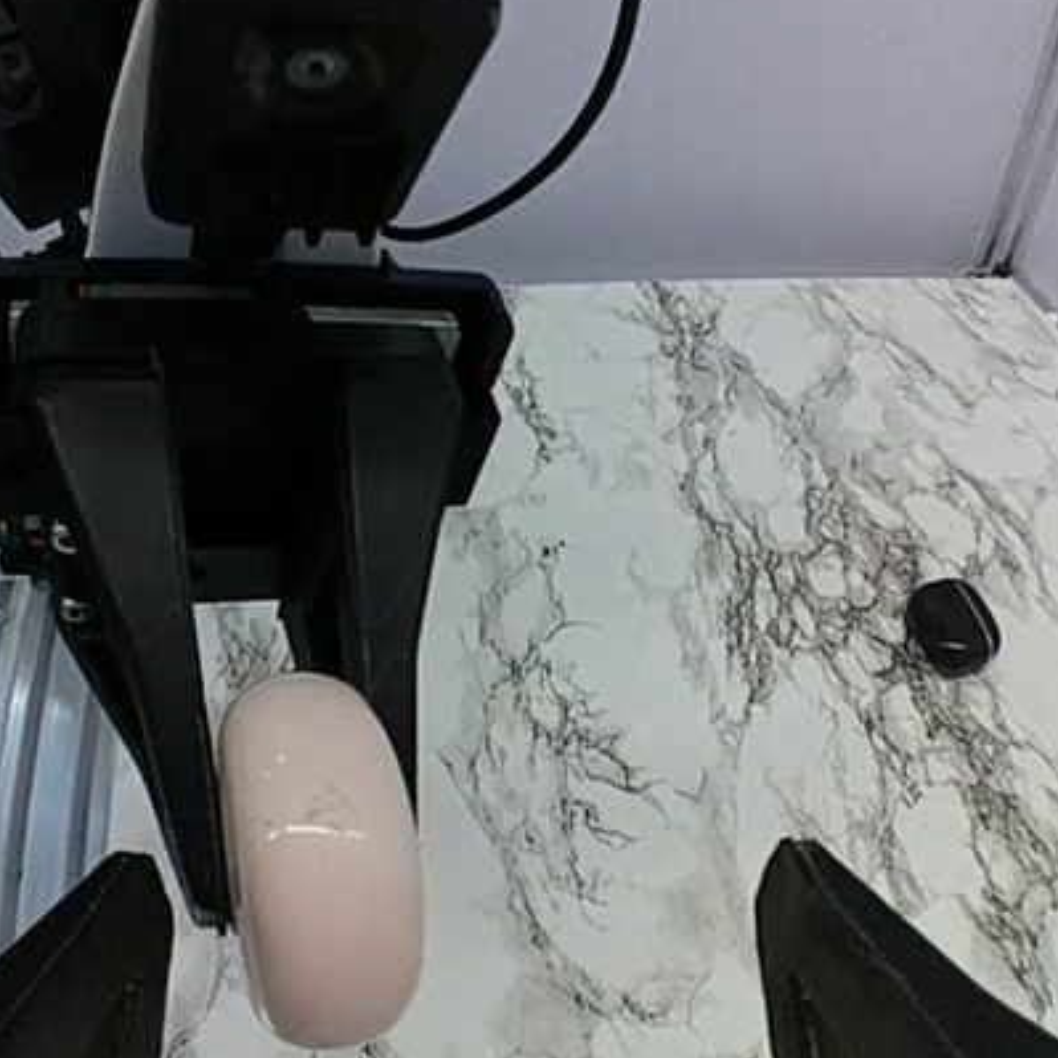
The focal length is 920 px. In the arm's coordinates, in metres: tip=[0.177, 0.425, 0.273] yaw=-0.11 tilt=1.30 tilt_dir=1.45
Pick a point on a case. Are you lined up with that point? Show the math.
Case: at (327, 860)
Going straight down, the gripper lands: below the image
Offset right in the image ≈ -0.015 m
Offset up in the image ≈ 0.001 m
Image right, in the arm's axes = (cos(yaw), sin(yaw)) = (cos(-0.11), sin(-0.11)) = (0.994, -0.110)
Image up, in the arm's axes = (-sin(yaw), cos(yaw)) = (0.110, 0.994)
Move = offset right * image right + offset up * image up = -0.015 * (0.994, -0.110) + 0.001 * (0.110, 0.994) = (-0.015, 0.003) m
New position = tip + move = (0.177, 0.425) + (-0.015, 0.003) = (0.162, 0.428) m
Length of the move = sqrt((-0.015)^2 + 0.003^2) = 0.015 m
Lined up (within 0.02 m)? 0.015 < 0.02, so yes
